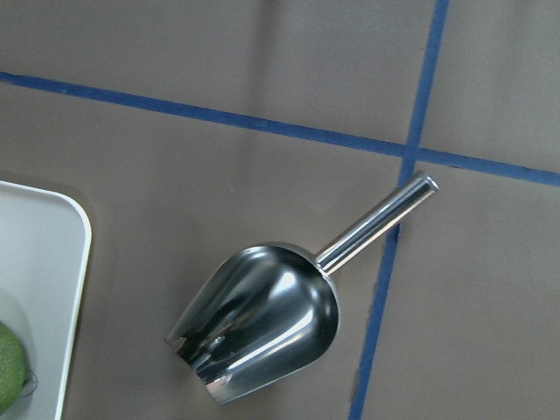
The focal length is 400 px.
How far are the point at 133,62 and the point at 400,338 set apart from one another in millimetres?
312

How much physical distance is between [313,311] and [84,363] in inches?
8.23

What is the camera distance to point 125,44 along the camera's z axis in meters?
0.333

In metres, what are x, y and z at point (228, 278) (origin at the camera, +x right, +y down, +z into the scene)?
(-0.039, 0.052, 0.299)

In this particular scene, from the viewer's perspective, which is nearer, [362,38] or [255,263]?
[255,263]

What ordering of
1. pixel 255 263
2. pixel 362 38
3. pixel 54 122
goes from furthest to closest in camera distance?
pixel 54 122 → pixel 362 38 → pixel 255 263

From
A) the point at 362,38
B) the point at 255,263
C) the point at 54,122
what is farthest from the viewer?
the point at 54,122

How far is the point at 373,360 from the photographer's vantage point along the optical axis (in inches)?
12.90

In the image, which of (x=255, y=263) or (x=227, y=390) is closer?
(x=255, y=263)

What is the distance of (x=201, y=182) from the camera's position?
0.333 metres

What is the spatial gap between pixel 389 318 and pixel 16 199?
0.326m

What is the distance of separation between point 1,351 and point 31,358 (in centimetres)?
2.9

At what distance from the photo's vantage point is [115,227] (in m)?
0.341

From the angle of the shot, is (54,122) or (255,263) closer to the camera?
(255,263)

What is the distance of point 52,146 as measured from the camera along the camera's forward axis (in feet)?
1.122

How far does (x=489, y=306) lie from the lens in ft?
1.043

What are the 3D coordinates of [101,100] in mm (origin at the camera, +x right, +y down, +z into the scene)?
(-149, -90, 337)

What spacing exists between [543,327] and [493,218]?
95 millimetres

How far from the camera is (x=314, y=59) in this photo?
12.60 inches

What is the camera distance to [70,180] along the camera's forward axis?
13.46 inches

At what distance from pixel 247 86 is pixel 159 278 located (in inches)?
6.88

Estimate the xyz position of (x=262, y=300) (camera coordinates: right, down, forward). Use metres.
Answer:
(-0.013, 0.068, 0.298)

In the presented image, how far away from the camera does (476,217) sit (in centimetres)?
31.6
